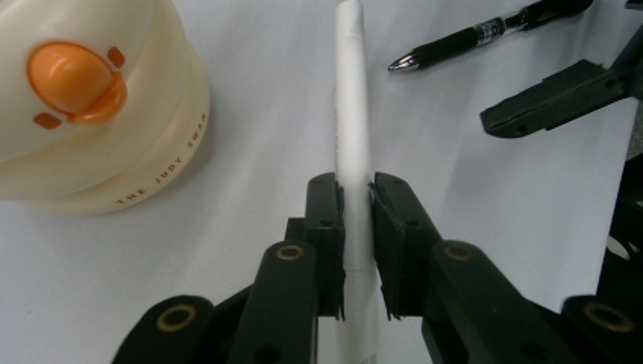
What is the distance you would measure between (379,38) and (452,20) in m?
0.048

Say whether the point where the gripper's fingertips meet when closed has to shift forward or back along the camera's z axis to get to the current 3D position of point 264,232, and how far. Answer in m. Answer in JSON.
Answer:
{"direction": "forward", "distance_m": 0.045}

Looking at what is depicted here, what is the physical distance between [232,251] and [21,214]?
99 millimetres

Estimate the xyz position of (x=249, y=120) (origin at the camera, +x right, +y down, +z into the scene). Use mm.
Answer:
(-38, -32, 172)

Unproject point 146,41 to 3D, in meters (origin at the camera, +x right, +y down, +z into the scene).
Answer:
(-0.052, -0.042, 0.097)

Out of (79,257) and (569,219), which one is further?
(569,219)

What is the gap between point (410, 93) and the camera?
182 millimetres

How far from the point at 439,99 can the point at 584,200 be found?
9.4cm

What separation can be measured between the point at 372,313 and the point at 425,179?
104mm

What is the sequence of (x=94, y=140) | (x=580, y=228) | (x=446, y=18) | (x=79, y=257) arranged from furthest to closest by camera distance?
(x=446, y=18)
(x=580, y=228)
(x=79, y=257)
(x=94, y=140)

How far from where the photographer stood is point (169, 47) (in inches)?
4.45

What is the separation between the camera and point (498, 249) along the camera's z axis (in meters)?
0.164

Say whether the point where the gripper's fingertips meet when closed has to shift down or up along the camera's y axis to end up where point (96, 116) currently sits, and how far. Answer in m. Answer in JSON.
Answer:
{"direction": "up", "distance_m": 0.025}

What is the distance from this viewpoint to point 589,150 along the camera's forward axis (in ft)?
0.594

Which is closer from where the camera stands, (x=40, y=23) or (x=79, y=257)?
(x=40, y=23)

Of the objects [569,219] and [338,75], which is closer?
[338,75]

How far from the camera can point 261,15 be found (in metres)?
0.188

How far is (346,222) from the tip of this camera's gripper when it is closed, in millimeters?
25

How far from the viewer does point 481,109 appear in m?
0.183

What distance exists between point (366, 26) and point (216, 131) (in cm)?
10.5

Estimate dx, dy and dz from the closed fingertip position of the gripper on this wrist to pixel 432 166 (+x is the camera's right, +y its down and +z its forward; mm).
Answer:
(49, -16, 59)

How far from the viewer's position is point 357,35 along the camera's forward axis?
0.117 meters

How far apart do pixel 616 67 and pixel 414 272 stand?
4.13 inches

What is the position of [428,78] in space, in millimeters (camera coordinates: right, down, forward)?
(60, -59, 186)

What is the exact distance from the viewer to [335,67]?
0.115m

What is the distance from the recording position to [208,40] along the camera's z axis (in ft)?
0.597

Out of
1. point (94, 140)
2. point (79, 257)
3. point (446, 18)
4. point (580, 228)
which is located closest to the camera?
point (94, 140)
